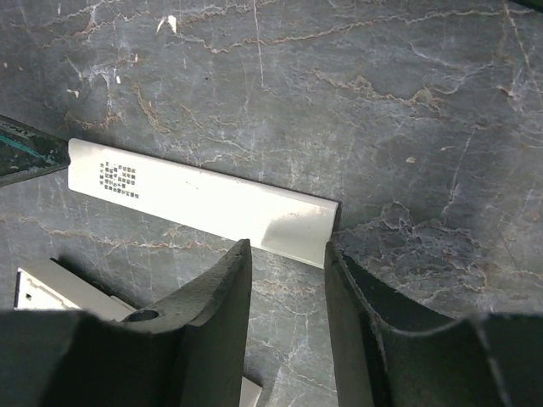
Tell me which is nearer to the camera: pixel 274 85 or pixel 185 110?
pixel 274 85

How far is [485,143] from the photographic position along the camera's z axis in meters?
0.12

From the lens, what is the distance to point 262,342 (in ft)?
0.57

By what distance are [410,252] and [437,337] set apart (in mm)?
104

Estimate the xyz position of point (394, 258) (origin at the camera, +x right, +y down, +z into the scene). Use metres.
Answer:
(0.048, 0.021, 0.141)

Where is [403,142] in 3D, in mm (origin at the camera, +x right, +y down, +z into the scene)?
(49, -22, 133)

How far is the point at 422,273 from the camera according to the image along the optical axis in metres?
0.14

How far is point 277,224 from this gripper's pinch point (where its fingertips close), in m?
0.01

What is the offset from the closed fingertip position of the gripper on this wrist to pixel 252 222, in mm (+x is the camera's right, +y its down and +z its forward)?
(-15, -9, 14)

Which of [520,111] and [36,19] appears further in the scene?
[36,19]

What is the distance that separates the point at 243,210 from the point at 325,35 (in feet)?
0.26

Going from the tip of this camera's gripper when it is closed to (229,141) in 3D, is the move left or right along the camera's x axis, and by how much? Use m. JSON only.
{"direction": "left", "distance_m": 0.025}

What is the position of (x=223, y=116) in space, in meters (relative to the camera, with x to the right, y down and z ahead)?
(-0.021, -0.039, 0.165)

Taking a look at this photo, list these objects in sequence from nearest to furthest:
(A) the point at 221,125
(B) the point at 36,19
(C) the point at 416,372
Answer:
(C) the point at 416,372 < (A) the point at 221,125 < (B) the point at 36,19

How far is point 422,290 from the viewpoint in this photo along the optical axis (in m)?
0.14

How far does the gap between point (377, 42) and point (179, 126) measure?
96 mm

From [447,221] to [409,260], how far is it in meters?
0.02

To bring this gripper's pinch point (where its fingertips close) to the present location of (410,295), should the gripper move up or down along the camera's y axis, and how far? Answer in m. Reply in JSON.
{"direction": "down", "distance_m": 0.019}

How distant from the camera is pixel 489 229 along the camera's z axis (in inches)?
4.92

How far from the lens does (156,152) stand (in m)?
0.18

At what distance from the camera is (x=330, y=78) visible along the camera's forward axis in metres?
0.14

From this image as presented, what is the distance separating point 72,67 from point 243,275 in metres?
0.16

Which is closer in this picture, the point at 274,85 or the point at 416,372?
the point at 416,372

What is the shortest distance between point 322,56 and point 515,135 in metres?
0.07

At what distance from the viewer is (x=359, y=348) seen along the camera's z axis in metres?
0.07

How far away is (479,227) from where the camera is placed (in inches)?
4.96

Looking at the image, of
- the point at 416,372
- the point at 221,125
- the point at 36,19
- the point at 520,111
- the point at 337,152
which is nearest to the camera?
the point at 416,372
